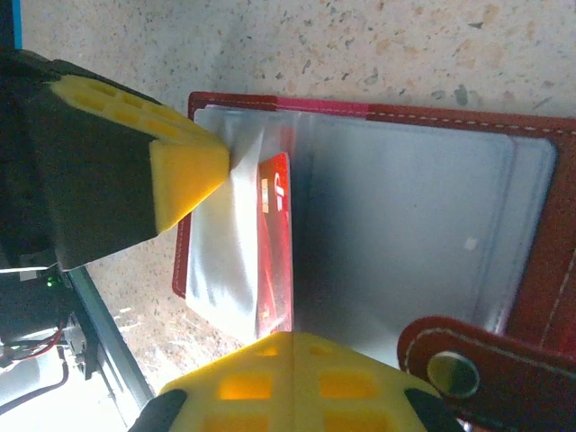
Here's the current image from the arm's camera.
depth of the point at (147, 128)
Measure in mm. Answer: 116 mm
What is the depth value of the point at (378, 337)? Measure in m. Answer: 0.105 m
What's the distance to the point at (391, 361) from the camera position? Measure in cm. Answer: 10.2 cm
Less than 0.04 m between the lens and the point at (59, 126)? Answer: no
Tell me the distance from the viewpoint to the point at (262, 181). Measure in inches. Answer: 4.9 in
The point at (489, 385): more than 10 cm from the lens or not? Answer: no
